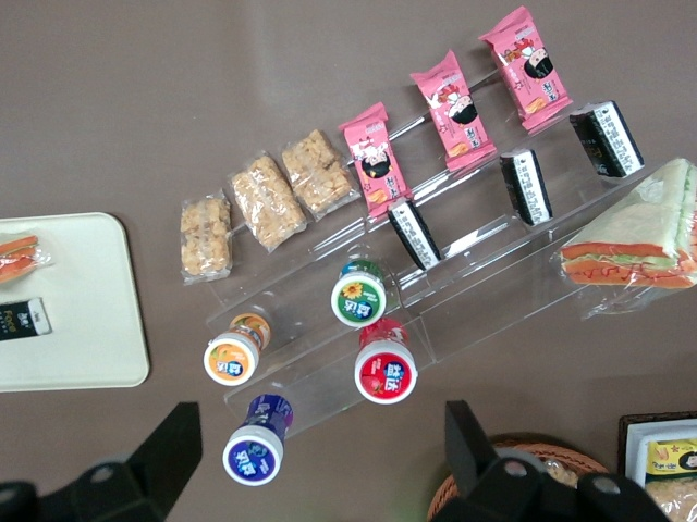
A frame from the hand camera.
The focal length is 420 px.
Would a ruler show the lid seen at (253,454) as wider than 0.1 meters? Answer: No
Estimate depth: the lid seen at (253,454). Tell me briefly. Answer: The lid seen at (253,454) sits 0.389 meters from the camera.
